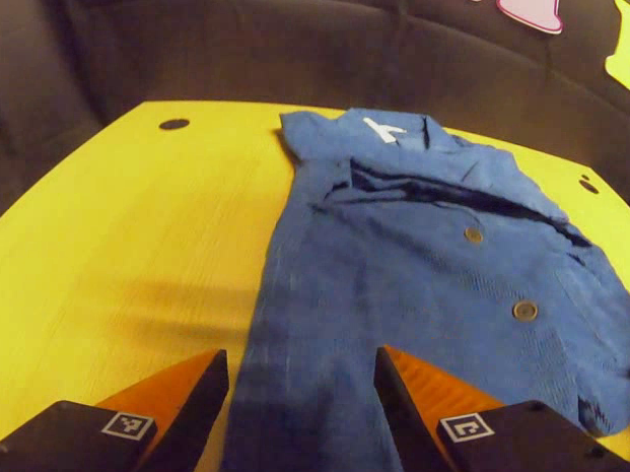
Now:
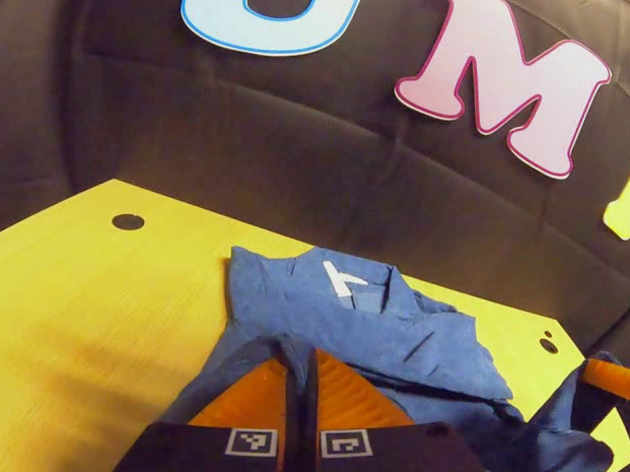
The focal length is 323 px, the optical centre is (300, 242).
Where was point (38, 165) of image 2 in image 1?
[64, 116]
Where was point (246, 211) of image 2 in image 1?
[278, 94]
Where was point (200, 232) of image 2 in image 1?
[242, 118]
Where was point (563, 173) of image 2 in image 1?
[556, 29]
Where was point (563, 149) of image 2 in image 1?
[549, 10]
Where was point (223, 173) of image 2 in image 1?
[251, 68]
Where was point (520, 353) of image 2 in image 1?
[564, 190]
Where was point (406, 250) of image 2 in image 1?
[434, 101]
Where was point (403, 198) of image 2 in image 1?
[420, 60]
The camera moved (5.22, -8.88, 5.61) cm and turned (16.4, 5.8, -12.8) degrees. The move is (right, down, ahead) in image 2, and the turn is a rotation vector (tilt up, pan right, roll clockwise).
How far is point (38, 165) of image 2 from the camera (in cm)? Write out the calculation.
In image 1: (64, 116)
Lens distortion: too large to triangulate
Estimated depth ≈ 55.2 cm
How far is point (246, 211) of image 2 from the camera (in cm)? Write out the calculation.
In image 1: (278, 94)
Lens distortion: too large to triangulate
Estimated depth ≈ 57.8 cm
